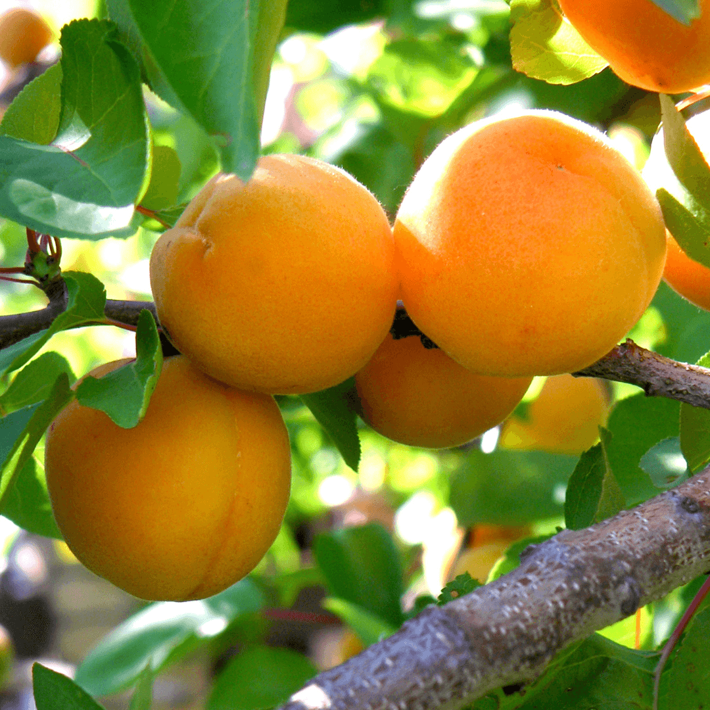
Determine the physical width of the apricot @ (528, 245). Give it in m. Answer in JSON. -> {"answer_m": 0.046}
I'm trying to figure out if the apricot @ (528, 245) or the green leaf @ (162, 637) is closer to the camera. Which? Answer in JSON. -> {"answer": "apricot"}
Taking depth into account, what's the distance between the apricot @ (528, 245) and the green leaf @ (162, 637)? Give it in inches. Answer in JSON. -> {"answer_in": 8.8}
